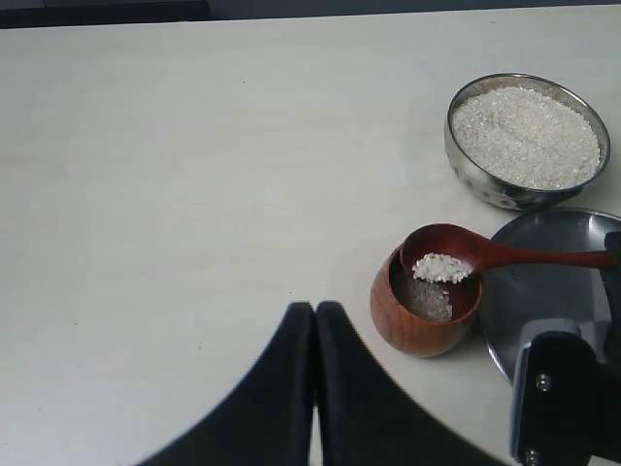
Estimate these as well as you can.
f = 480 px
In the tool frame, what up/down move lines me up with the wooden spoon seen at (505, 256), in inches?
The up/down move of the end effector in its own frame that lines it up with the wooden spoon seen at (505, 256) is 3 inches down.
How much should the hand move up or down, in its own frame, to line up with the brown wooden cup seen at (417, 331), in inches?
The gripper's vertical error to the brown wooden cup seen at (417, 331), expressed in its own frame, is 5 inches down.
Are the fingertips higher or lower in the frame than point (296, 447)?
The fingertips are higher in the frame.
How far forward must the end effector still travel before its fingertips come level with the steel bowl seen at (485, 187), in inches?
I'd say 11 inches.
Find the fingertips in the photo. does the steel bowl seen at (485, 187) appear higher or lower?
The steel bowl seen at (485, 187) is higher in the photo.
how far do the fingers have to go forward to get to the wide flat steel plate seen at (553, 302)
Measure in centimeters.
Approximately 25 centimeters.
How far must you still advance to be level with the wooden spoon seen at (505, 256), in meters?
Something like 0.19 meters.
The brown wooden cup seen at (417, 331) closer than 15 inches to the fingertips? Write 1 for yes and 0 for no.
1
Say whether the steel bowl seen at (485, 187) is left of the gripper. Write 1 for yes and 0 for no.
0
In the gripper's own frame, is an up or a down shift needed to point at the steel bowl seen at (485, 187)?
In the gripper frame, pointing straight at the steel bowl seen at (485, 187) requires the gripper to move down.
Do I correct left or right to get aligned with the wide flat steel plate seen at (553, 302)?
From what I can see, right.
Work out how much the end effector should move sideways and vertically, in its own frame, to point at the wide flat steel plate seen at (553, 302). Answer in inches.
Go 8 inches to the right and 5 inches down.
